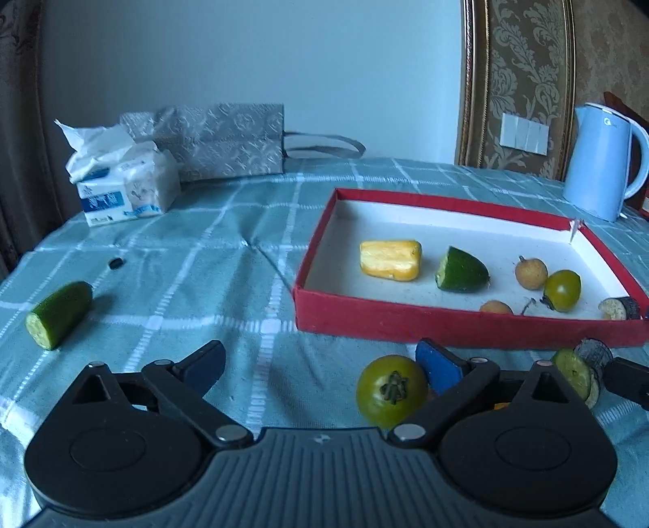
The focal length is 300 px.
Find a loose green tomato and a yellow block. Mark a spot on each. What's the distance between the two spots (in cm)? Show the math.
Loose green tomato: pixel (391, 392), depth ≈ 11.3 cm
Yellow block: pixel (390, 260), depth ≈ 22.4 cm
Difference across the image ≈ 6.1 cm
Depth difference = 22.4 - 11.3 = 11.1 cm
Total distance = √(difference across the image² + depth difference²) = √(6.1² + 11.1²) = 12.7 cm
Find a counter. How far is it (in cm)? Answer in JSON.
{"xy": [202, 252], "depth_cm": 27.4}
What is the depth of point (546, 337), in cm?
15.3
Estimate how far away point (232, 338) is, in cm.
18.3
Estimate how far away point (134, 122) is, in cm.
39.4
